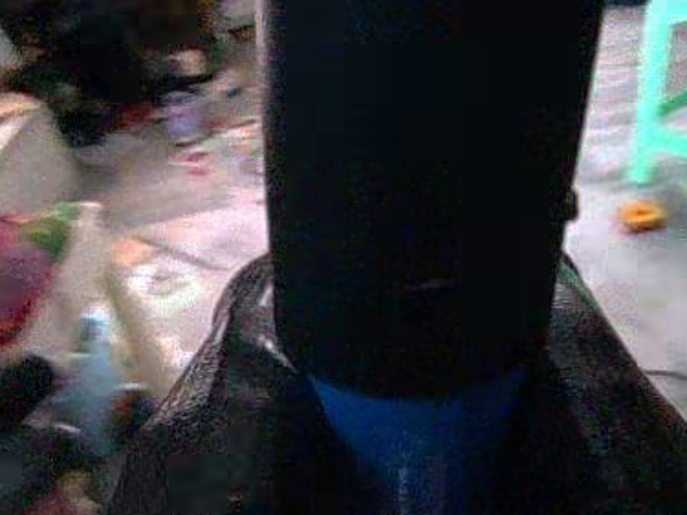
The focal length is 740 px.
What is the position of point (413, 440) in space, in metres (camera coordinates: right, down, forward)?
(0.006, 0.016, 0.064)

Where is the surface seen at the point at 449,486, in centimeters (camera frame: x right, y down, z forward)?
(1.0, 2.1, 6.8)

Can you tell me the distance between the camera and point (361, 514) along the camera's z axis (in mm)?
71

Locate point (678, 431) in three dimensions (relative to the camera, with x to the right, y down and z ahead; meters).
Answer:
(0.032, 0.017, 0.071)

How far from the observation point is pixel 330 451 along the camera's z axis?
0.067 m

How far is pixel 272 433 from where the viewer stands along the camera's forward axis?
6.2 centimetres

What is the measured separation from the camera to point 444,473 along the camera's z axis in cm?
6.7

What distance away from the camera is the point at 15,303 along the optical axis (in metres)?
0.916

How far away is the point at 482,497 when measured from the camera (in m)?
0.071

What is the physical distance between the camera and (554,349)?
0.225 ft

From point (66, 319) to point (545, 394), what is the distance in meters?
1.009

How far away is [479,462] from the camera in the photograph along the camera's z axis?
6.8cm

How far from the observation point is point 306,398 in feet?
0.213
